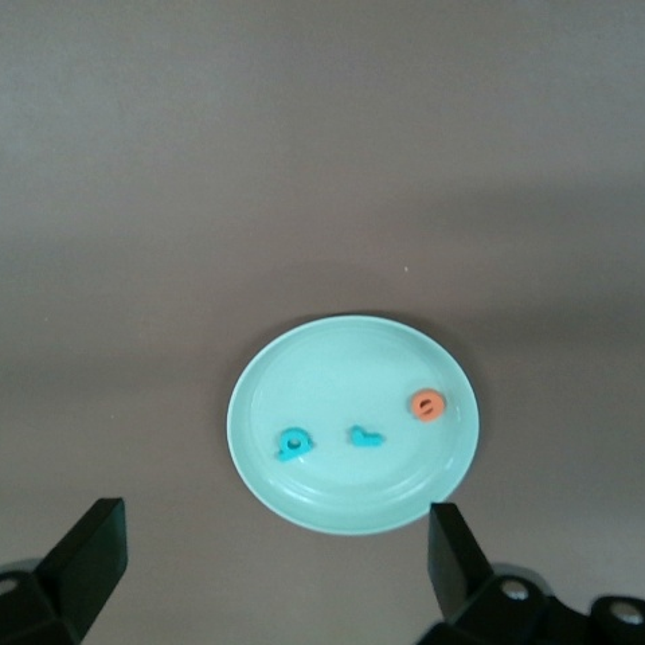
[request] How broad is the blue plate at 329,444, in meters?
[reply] 0.196
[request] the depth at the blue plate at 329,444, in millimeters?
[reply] 439
